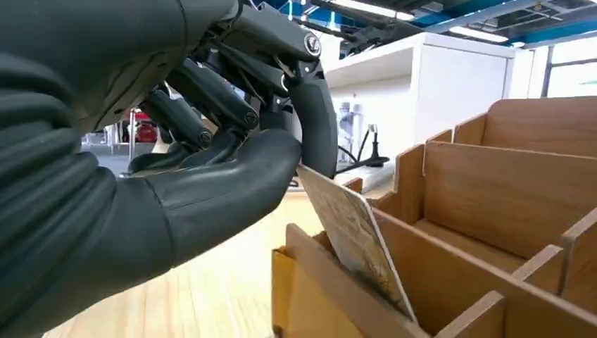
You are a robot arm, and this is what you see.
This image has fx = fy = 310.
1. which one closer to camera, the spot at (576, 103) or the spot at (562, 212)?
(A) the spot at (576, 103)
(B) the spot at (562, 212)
B
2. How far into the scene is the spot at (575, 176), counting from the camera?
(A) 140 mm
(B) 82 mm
A
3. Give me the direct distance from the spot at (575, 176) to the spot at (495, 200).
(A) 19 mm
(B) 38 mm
B
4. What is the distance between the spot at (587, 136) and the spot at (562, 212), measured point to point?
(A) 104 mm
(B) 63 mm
B
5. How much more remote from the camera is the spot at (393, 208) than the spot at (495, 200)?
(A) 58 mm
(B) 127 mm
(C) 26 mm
C
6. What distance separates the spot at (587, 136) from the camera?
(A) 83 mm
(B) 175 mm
B
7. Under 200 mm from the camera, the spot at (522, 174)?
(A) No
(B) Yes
B
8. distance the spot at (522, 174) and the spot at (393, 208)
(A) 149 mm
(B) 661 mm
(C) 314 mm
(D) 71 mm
D
